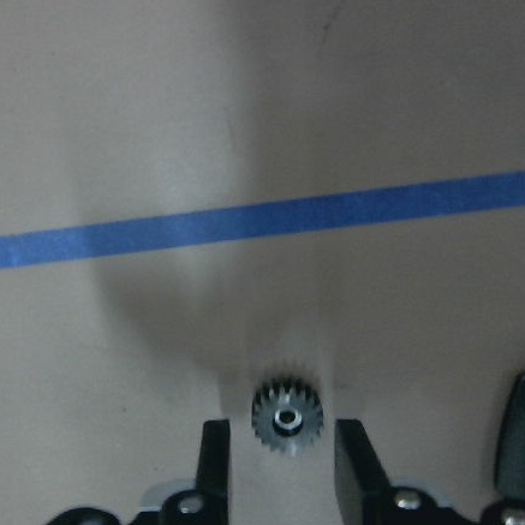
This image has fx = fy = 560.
Q1. 0.92 cm: is the small gear wider than that? Write 1 for yes and 0 for no.
A1. 1

